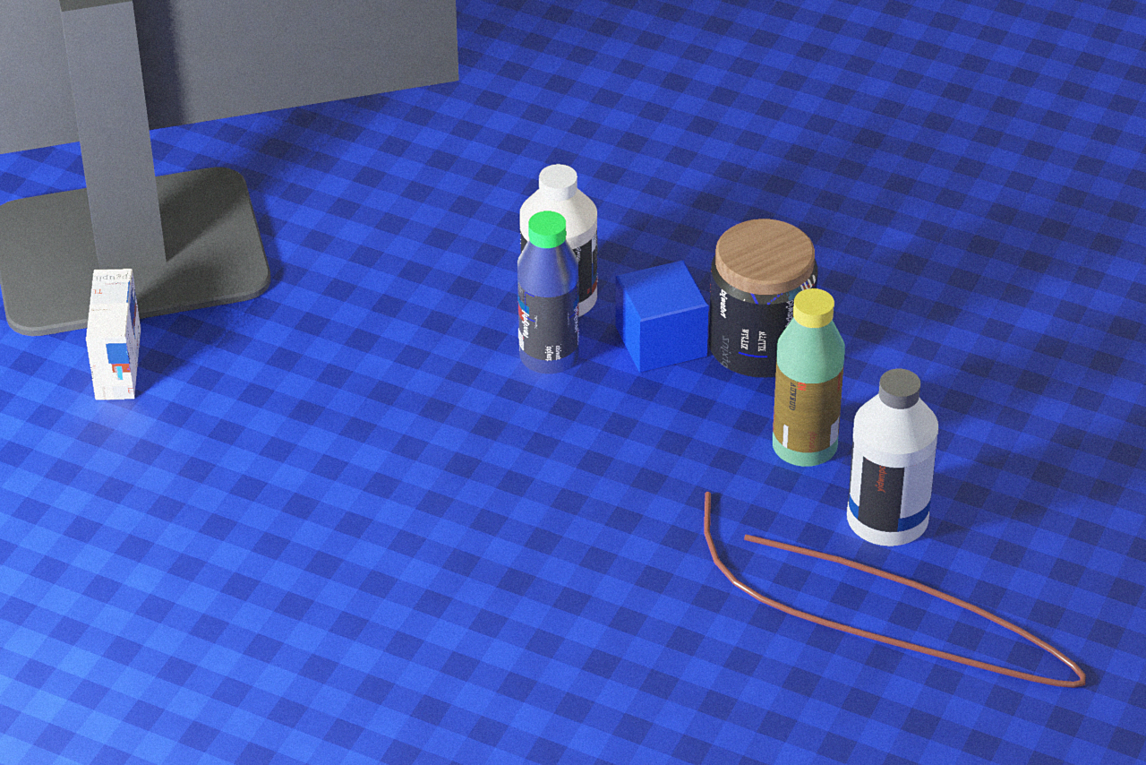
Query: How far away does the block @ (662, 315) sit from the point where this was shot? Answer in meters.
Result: 2.46
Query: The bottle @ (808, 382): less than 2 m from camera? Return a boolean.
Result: false
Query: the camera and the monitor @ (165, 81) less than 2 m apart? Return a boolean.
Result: false
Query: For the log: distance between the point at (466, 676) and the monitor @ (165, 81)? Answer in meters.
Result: 0.57
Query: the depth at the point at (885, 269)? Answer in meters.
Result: 2.59
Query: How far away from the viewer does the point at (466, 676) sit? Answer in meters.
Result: 2.26
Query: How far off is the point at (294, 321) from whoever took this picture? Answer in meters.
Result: 2.54
